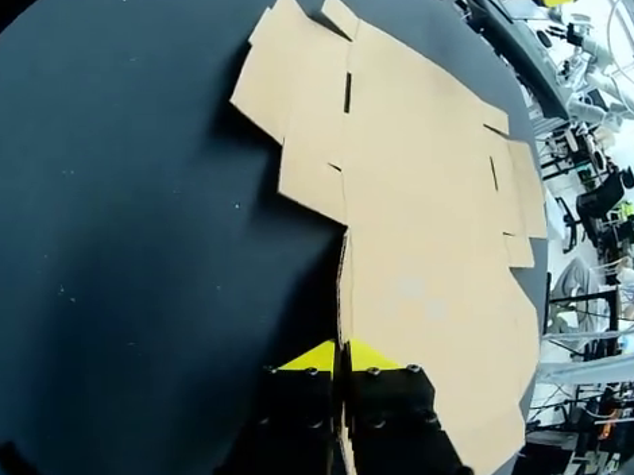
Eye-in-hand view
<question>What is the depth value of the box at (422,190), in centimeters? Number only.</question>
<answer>20.0</answer>
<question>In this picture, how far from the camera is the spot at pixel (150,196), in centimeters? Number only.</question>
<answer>12.3</answer>
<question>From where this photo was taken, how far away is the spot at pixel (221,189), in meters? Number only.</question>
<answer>0.140</answer>
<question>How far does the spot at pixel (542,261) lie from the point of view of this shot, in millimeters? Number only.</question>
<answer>291</answer>
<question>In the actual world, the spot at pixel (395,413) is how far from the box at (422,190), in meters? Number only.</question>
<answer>0.169</answer>
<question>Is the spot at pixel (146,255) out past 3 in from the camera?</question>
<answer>yes</answer>
